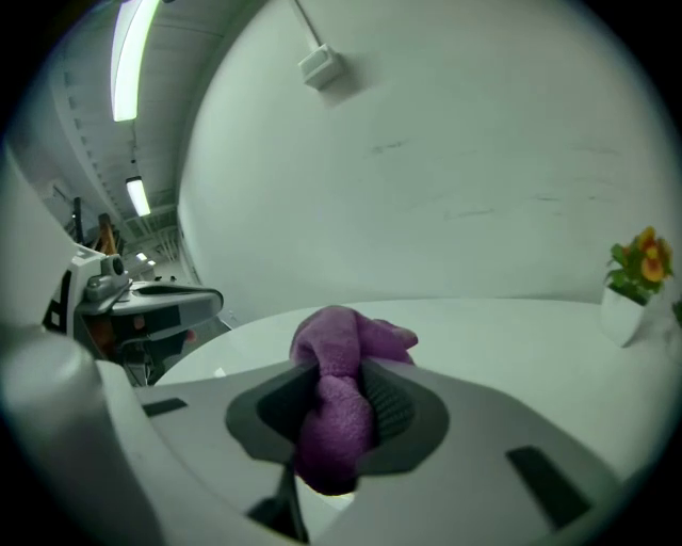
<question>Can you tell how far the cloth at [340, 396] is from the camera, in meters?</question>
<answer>0.070 meters.</answer>
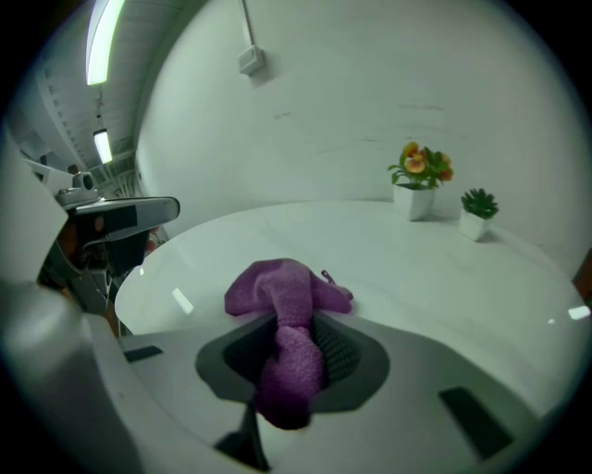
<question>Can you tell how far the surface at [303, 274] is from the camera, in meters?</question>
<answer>0.116 meters.</answer>
